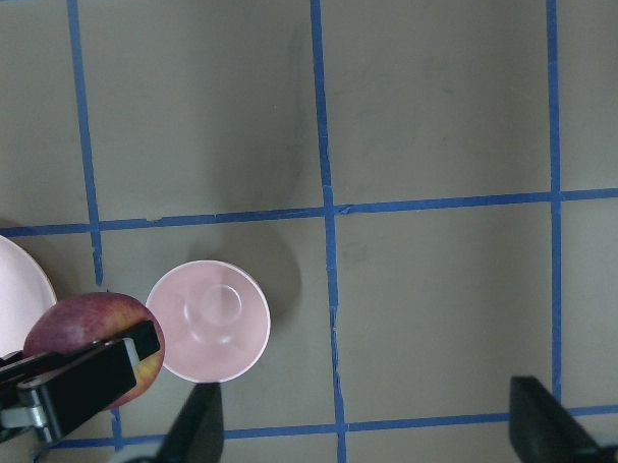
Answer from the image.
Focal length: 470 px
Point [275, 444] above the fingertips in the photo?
no
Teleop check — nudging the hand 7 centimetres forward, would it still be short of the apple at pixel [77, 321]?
yes
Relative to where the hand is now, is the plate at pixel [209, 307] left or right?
left
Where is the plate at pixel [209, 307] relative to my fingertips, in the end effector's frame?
left: 14.0 centimetres, then down: 7.0 centimetres, then forward: 33.2 centimetres
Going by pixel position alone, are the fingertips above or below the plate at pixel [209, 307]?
below
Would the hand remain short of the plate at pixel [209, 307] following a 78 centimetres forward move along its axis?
no
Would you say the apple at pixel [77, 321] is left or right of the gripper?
left
